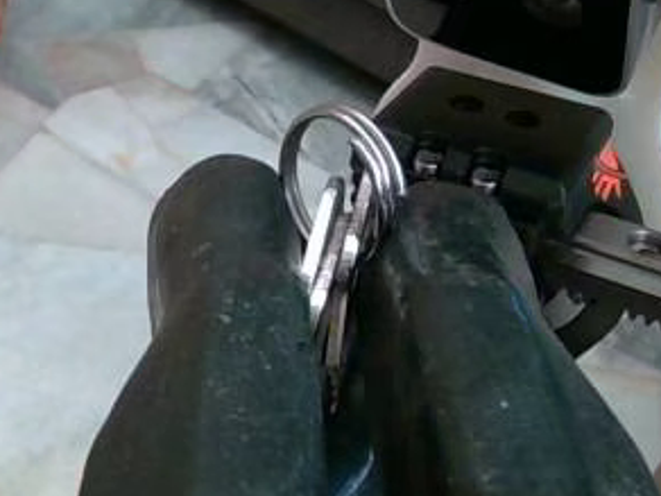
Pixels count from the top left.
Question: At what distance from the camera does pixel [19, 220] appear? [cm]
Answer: 116.8

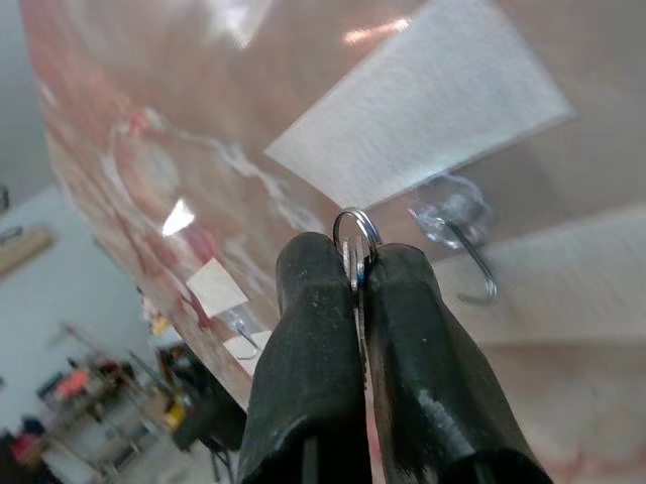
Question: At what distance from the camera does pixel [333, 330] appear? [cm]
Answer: 6.7

